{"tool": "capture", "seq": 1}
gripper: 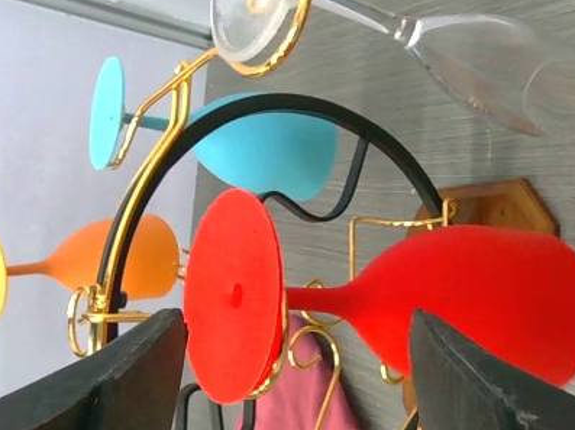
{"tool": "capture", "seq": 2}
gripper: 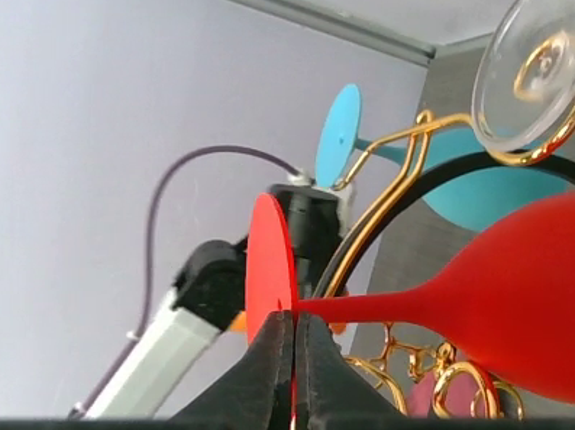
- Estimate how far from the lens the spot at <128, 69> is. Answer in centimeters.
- 83.7 centimetres.
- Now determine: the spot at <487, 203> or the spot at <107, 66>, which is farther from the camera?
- The spot at <107, 66>.
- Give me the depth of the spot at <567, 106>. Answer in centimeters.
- 17.8 centimetres.
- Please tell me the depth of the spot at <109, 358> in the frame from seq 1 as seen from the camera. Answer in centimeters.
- 10.5 centimetres.
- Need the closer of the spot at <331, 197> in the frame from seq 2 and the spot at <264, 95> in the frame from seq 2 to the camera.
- The spot at <331, 197> in the frame from seq 2.
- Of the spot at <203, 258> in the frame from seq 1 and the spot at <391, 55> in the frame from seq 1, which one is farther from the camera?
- The spot at <391, 55> in the frame from seq 1.
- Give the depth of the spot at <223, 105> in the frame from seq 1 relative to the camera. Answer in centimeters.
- 30.8 centimetres.
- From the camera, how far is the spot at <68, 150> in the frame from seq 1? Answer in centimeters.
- 84.7 centimetres.
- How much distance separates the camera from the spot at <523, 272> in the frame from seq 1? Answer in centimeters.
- 21.7 centimetres.
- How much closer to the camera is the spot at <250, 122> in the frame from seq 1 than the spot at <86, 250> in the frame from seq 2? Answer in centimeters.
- 44.3 centimetres.
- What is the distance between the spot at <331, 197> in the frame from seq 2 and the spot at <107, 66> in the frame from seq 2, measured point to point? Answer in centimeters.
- 45.8 centimetres.
